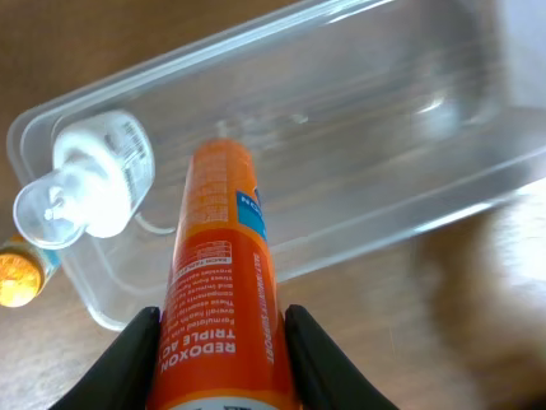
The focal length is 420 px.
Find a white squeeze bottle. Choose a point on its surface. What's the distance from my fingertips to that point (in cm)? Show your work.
Where the fingertips would meet: pixel (224, 327), depth ≈ 9.5 cm
White squeeze bottle: pixel (83, 199), depth ≈ 18.4 cm
Forward = object depth - fingertip depth = 18.4 - 9.5 = 8.9 cm
Right of the fingertips ≈ -6.4 cm
Down from the fingertips ≈ -2.6 cm
Distance = sqrt(forward^2 + right^2 + down^2) = sqrt(8.9^2 + (-6.4)^2 + (-2.6)^2) = 11.3 cm
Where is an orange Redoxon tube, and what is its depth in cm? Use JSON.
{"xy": [222, 360], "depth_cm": 6.8}
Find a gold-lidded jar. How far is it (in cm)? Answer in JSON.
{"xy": [21, 268], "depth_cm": 27.4}
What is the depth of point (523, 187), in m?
0.326
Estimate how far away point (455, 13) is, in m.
0.290
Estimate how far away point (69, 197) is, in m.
0.177
